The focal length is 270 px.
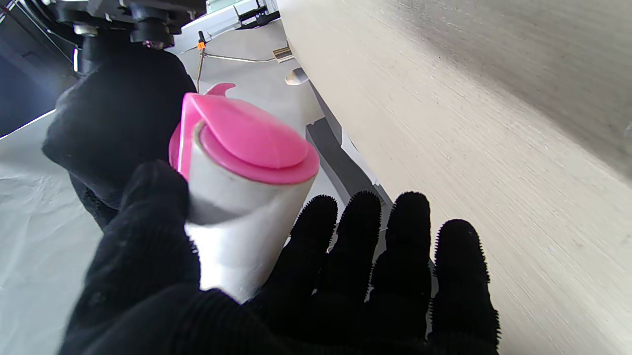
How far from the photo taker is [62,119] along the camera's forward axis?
0.439ft

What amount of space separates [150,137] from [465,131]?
23.6 cm

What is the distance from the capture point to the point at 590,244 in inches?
6.26

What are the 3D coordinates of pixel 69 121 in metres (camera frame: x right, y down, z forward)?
(-0.120, -0.032, 0.134)

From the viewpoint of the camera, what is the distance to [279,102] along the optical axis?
0.849m

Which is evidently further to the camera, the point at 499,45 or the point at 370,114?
the point at 370,114

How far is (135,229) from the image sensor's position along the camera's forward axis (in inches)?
2.57

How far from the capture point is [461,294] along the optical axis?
9.9 cm

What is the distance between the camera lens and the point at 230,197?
87mm

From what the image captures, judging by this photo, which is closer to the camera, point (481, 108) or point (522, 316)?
point (481, 108)

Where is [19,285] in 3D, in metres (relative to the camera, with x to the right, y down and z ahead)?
(-0.629, 0.221, 0.574)

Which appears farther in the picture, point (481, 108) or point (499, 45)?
point (481, 108)

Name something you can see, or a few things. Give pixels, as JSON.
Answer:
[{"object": "pink end cap", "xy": [256, 142]}, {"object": "white roll", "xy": [236, 232]}]

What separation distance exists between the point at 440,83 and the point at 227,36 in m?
0.908

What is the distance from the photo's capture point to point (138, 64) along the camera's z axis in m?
0.153

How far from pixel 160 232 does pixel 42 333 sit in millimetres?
695

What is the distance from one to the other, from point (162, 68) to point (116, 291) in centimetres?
15.0

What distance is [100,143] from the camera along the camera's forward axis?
139 millimetres
